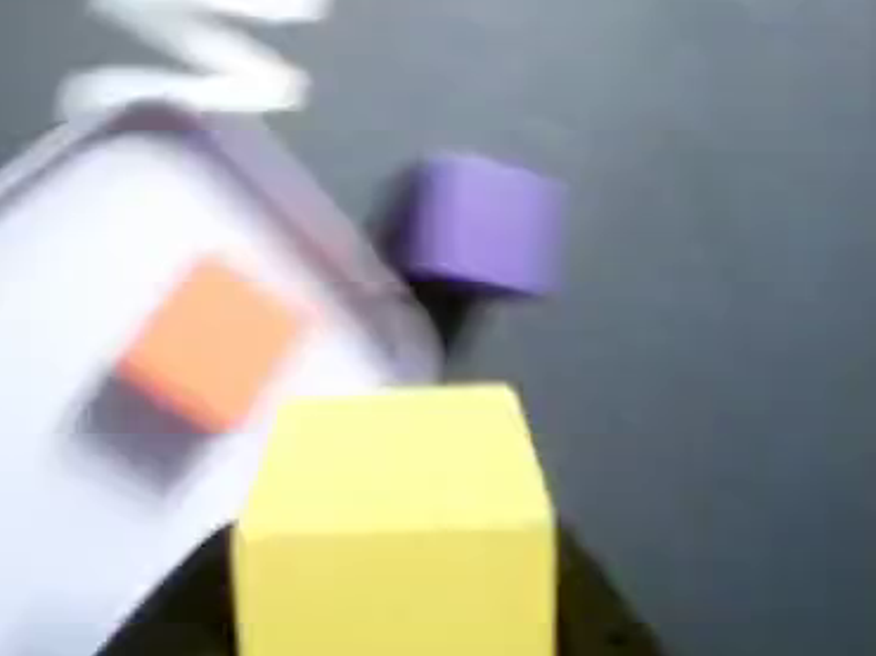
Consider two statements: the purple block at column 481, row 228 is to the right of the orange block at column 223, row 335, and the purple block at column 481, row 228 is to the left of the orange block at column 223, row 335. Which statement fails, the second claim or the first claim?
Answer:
the second claim
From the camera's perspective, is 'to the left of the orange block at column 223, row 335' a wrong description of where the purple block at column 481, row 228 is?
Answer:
yes
